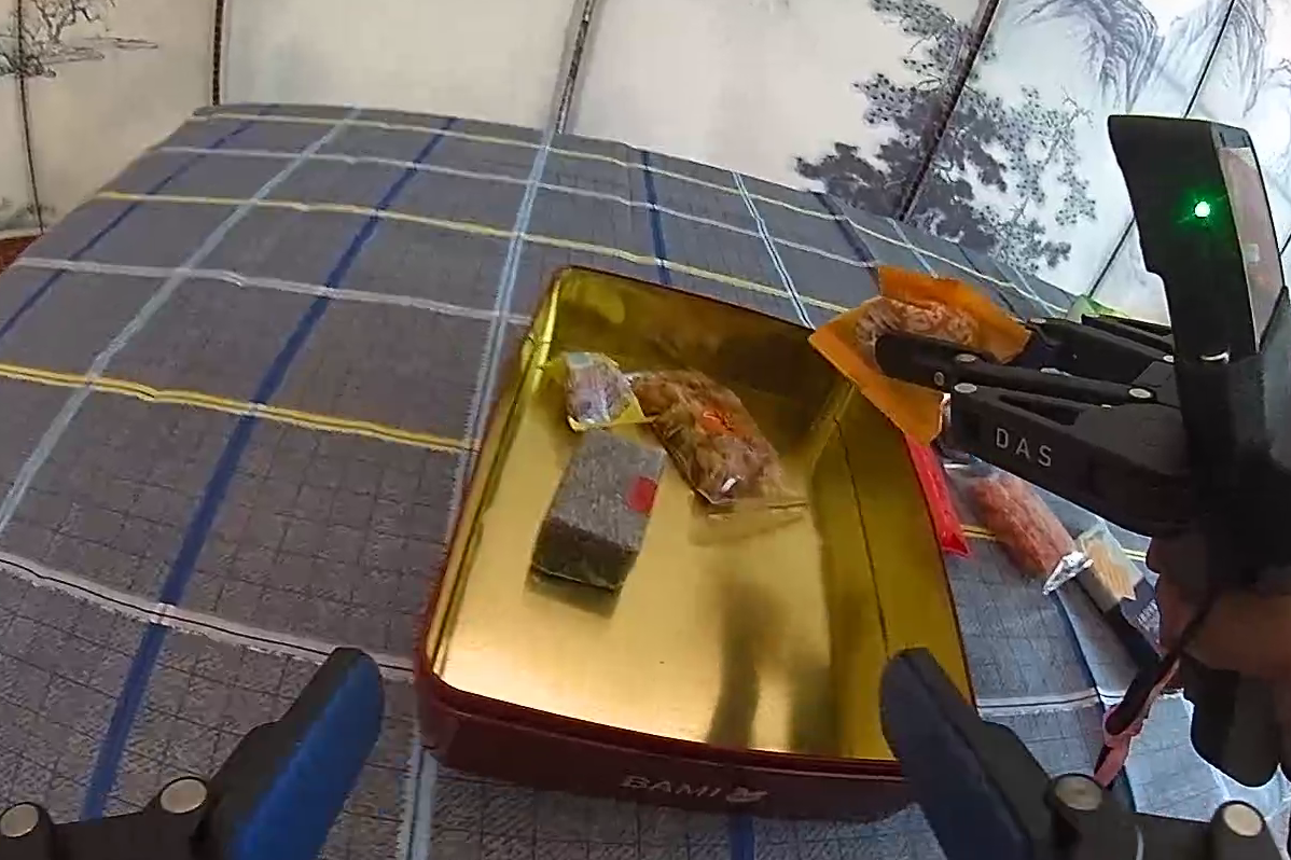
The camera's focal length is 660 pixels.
Query: From the camera's view, which way should the grey block snack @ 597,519 not be slid if it is meant to get closer to the orange snack packet @ 951,310 sideways: right or left?
A: right B: left
Result: B
Query: If the grey block snack and the orange snack packet @ 951,310 traded places, would the orange snack packet @ 951,310 end up to the right or left of the grey block snack?
A: right B: left
Result: B
